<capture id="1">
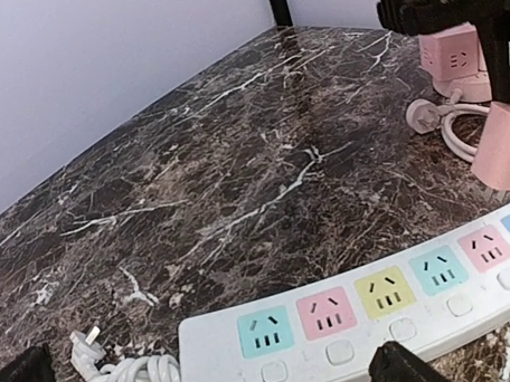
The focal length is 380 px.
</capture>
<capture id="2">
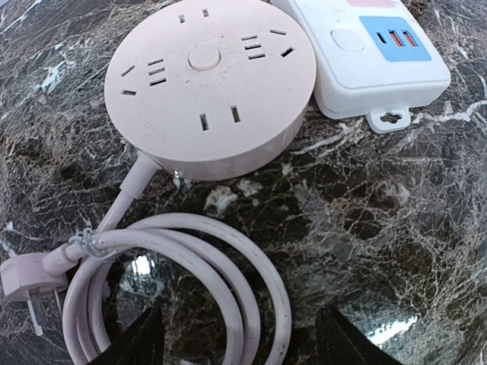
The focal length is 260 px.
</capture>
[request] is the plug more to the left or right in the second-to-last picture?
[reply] Left
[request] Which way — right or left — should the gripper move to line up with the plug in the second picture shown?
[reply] Left
